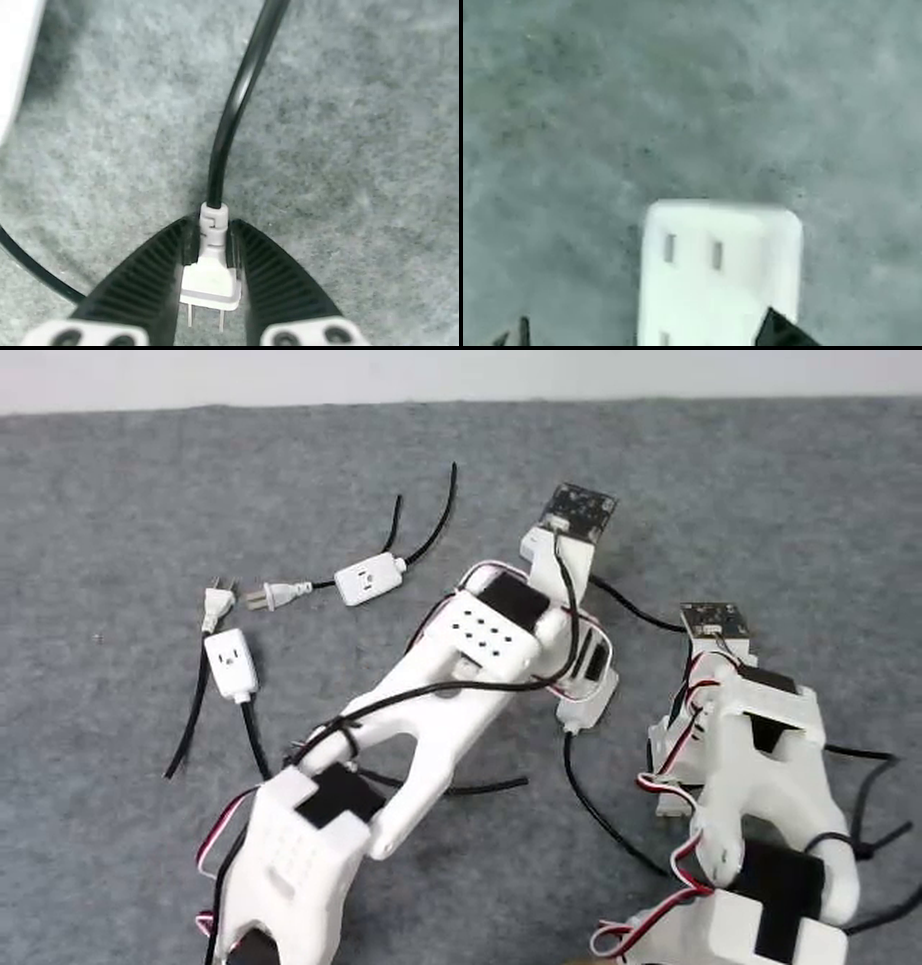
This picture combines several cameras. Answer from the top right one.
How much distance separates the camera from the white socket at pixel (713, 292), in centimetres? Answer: 15.5 cm.
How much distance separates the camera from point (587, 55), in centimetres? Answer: 16.5 cm.
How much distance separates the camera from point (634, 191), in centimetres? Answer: 16.7 cm.
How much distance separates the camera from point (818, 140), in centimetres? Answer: 17.8 cm.
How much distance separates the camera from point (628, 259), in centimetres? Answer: 16.6 cm.
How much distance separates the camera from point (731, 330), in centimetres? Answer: 15.3 cm.
